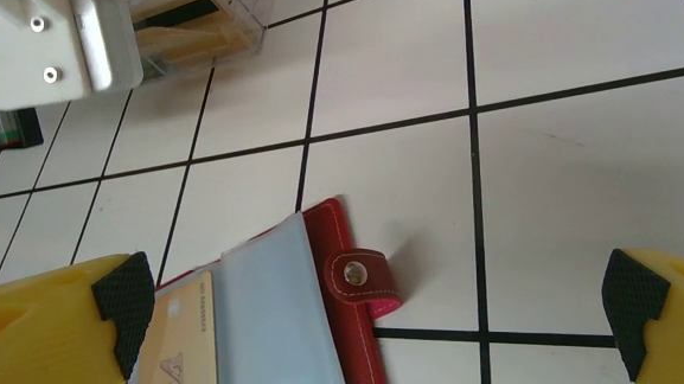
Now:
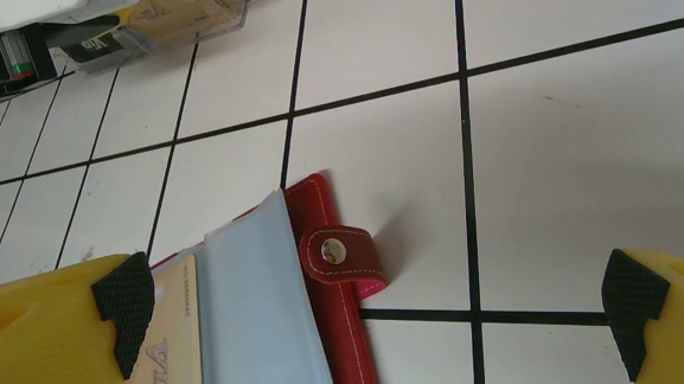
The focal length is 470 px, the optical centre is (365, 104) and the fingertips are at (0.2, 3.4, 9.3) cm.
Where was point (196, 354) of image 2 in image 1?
[212, 369]
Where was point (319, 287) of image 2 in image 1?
[337, 306]
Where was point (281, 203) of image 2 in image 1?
[300, 224]
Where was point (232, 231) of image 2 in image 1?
[249, 250]
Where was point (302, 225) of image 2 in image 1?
[320, 247]
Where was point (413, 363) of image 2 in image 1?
[423, 380]
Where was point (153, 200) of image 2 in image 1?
[167, 219]
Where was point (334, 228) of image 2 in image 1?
[355, 251]
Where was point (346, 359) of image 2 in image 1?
[360, 376]
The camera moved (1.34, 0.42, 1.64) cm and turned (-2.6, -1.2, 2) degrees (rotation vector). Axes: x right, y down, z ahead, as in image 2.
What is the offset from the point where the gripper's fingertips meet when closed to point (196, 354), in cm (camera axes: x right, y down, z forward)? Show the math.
Match in image 1: (212, 369)
Lens distortion: small
With the camera's turn undone = (212, 369) rotated by (2.6, 1.2, -2) degrees = (235, 345)
Parallax in x = 235 - 196 = 39 px
Pixels from centre = 235 - 365 = -130 px
Depth = (focal length · move right - pixels from centre · move ahead) / parallax = (470 · 1.34 - (-130) · 1.64) / 39 = (629.8 - (-213.2)) / 39 = 843 / 39 = 21.6 cm
Right of the camera ≈ -7.9 cm
Down from the camera ≈ 11.7 cm
Offset = (right, down, depth) - fingertips = (-7.9, 11.7, 21.6) - (0.2, 3.4, 9.3) = (-8.1, 8.3, 12.3) cm
Would closing now pinch that exact spot? no
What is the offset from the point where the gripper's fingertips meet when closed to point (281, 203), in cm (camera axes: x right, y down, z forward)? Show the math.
Match in image 1: (300, 224)
Lens distortion: small
With the camera's turn undone = (300, 224) rotated by (2.6, 1.2, -2) degrees = (314, 203)
Parallax in x = 314 - 281 = 33 px
Pixels from centre = 314 - 365 = -51 px
Depth = (focal length · move right - pixels from centre · move ahead) / parallax = (470 · 1.34 - (-51) · 1.64) / 33 = (629.8 - (-83.64)) / 33 = 713.44 / 33 = 21.6 cm
Right of the camera = (x - centre x) · depth / focal length = (281 - 365) · 21.6 / 470 = -3.9 cm
Down from the camera = (y - centre y) · depth / focal length = (203 - 104) · 21.6 / 470 = 4.5 cm
Offset = (right, down, depth) - fingertips = (-3.9, 4.5, 21.6) - (0.2, 3.4, 9.3) = (-4.1, 1.1, 12.3) cm
Would closing now pinch that exact spot? no
